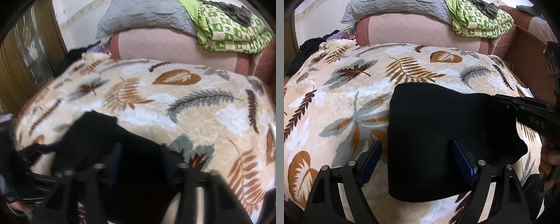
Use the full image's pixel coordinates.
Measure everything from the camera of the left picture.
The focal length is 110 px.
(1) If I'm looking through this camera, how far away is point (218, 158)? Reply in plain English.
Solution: The depth of point (218, 158) is 14.3 cm.
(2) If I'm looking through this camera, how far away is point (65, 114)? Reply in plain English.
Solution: The depth of point (65, 114) is 28.5 cm.
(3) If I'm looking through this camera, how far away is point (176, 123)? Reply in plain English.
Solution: The depth of point (176, 123) is 20.8 cm.
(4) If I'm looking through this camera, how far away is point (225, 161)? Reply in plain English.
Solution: The depth of point (225, 161) is 13.3 cm.
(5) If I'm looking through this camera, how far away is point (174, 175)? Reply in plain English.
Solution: The depth of point (174, 175) is 7.0 cm.
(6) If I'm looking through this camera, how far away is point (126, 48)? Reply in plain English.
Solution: The depth of point (126, 48) is 49.0 cm.
